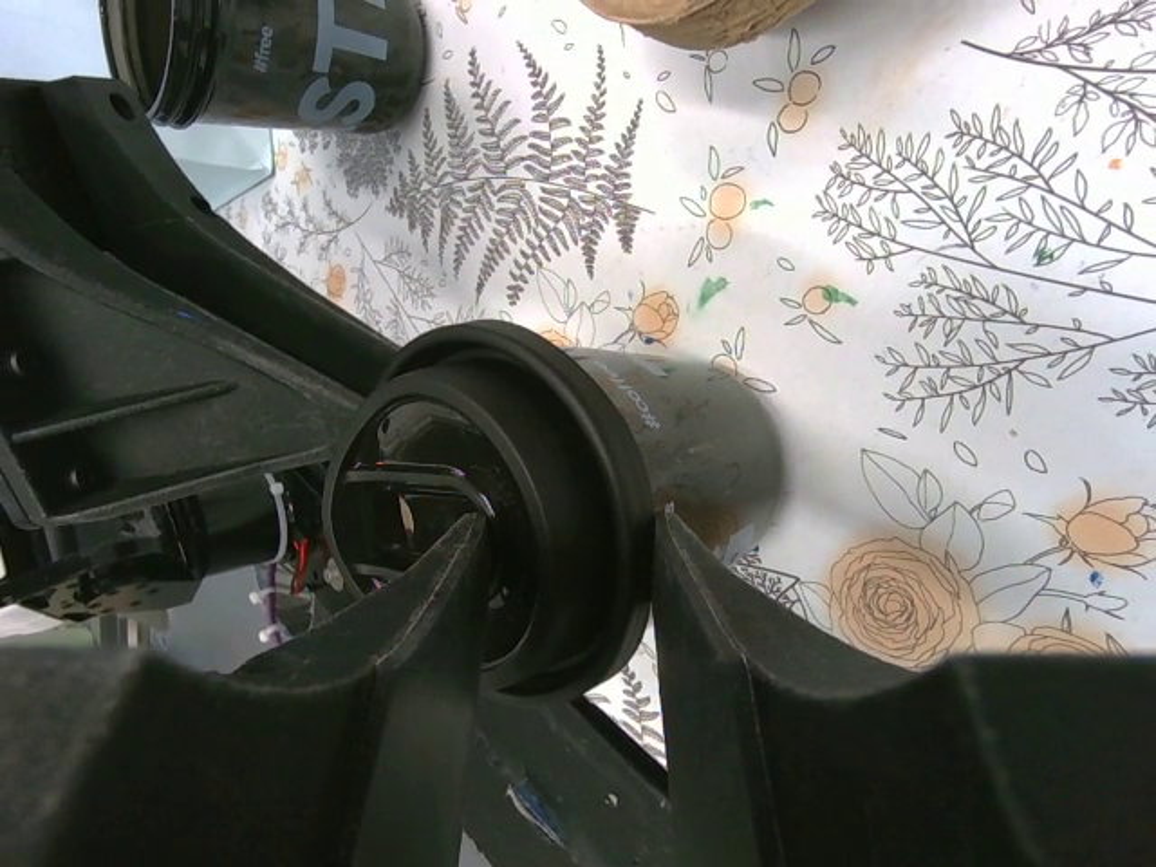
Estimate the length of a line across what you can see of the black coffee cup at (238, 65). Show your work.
Physical span ≈ 12.3 cm
Edge pixels: (111, 65), (423, 65)
Span in the image = 423 - 111 = 312 px
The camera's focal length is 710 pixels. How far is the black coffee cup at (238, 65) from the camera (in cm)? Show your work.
Depth = focal length × physical span / span in the image = 710 × 12.3 / 312 = 28.0 cm
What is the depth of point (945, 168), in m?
0.175
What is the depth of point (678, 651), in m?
0.105
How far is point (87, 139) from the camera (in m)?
0.187
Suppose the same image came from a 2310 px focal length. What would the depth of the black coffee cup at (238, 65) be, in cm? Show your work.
Depth = focal length × physical span / span in the image = 2310 × 12.3 / 312 = 91.1 cm
